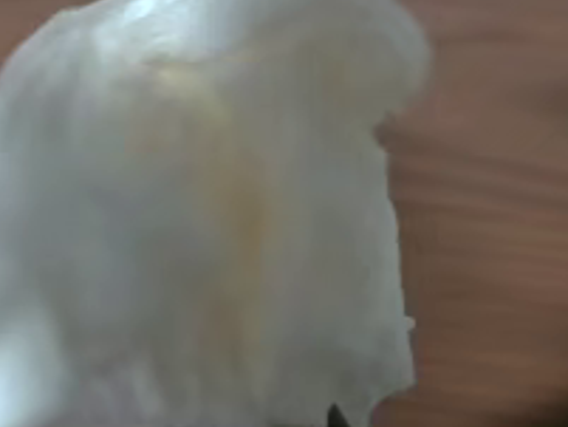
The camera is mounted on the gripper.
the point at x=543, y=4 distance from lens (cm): 42
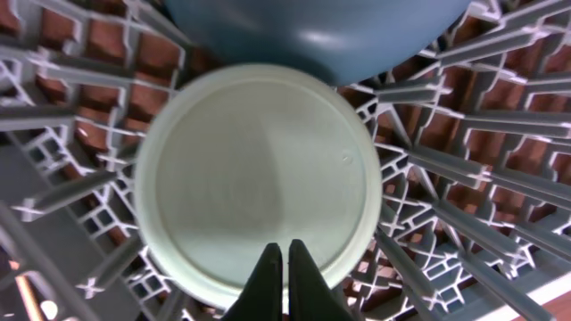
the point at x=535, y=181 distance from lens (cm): 20
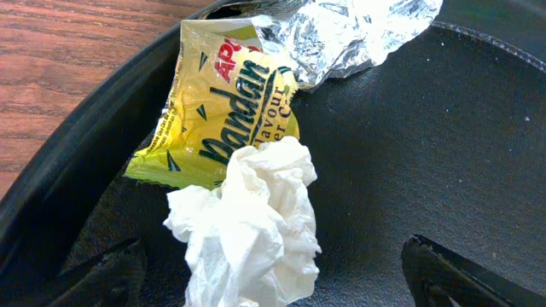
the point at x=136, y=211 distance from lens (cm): 10
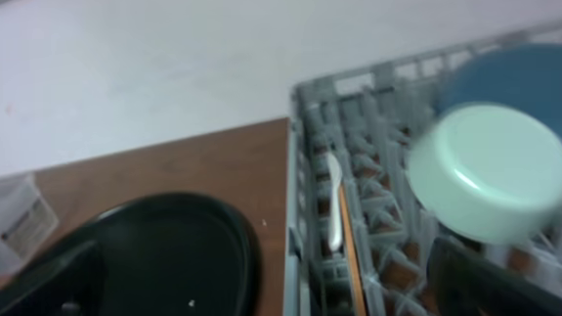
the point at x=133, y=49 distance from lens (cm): 60
